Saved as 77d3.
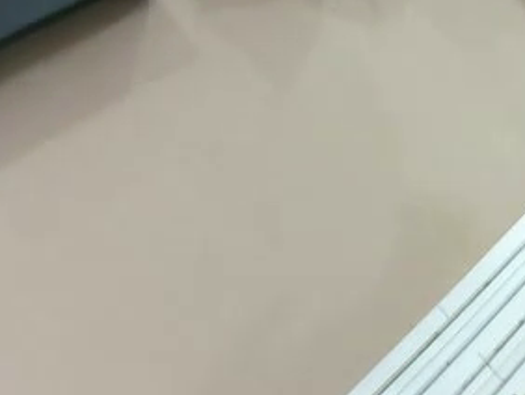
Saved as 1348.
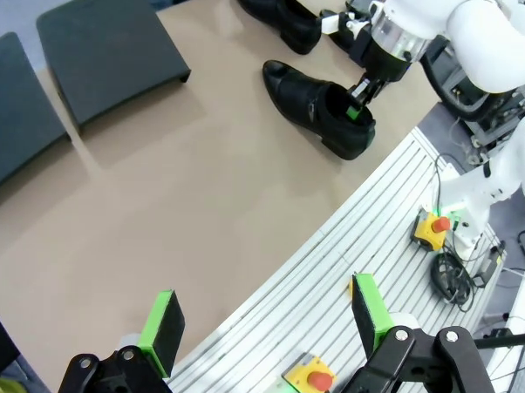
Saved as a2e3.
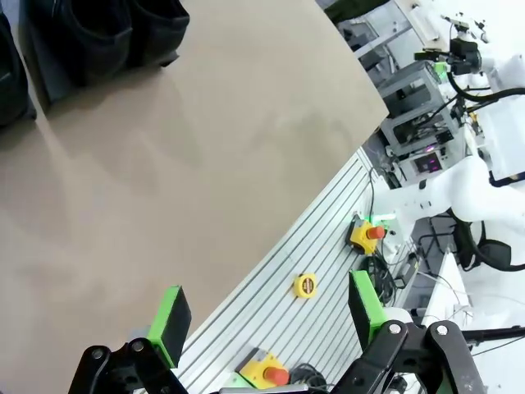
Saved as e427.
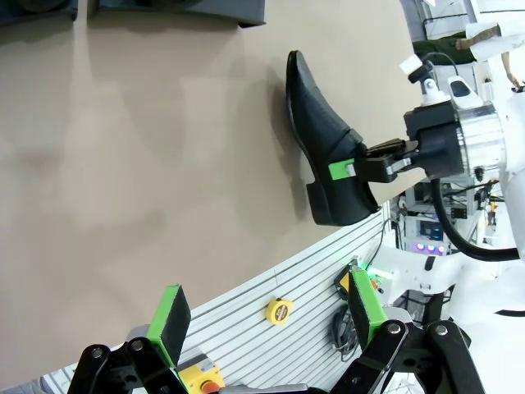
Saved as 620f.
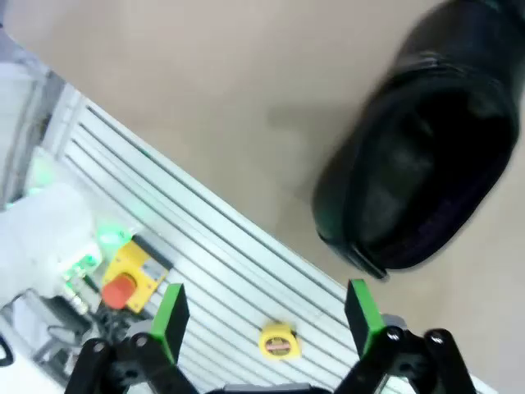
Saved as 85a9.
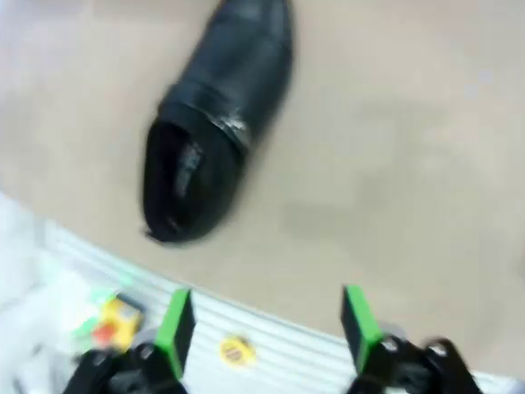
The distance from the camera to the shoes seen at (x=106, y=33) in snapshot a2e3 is 27.9 centimeters.
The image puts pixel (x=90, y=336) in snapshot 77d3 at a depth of 47.5 centimeters.
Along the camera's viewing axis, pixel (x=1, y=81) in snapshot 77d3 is 53.5 centimeters out.
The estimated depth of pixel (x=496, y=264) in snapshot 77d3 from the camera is 73.2 centimeters.
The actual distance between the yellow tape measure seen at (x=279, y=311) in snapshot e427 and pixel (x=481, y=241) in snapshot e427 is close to 236.5 centimeters.
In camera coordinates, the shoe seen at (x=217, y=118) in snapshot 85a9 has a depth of 24.3 centimeters.
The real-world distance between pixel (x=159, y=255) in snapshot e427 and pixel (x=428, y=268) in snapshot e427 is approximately 72.2 centimeters.
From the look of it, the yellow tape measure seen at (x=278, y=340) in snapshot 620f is 41.9 centimeters from the camera.
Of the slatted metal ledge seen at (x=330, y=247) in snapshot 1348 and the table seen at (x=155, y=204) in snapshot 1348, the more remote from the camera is the slatted metal ledge.
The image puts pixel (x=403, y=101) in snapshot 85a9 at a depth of 27.6 centimeters.
